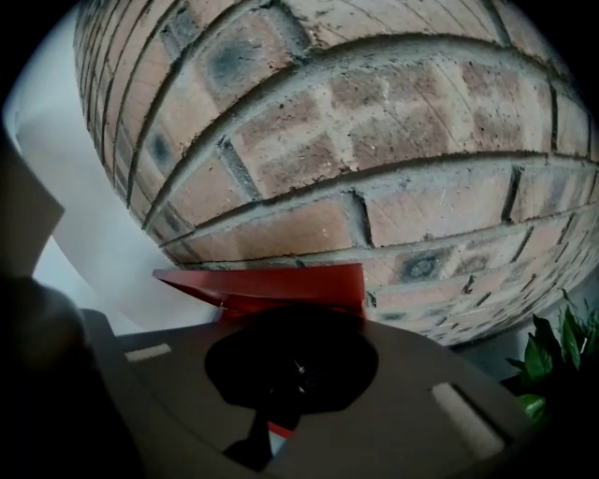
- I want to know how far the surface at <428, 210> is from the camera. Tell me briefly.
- Close to 0.07 meters.
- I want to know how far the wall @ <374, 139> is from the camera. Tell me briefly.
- Close to 0.06 meters.
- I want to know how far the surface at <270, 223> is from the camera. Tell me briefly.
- Close to 0.11 meters.
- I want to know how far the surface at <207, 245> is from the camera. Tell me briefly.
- Close to 0.17 meters.
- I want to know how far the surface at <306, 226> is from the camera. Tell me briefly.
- Close to 0.11 meters.
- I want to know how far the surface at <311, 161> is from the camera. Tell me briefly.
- Close to 0.07 meters.
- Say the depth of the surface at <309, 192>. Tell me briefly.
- Estimated at 0.09 meters.
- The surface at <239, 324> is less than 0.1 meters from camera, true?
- yep
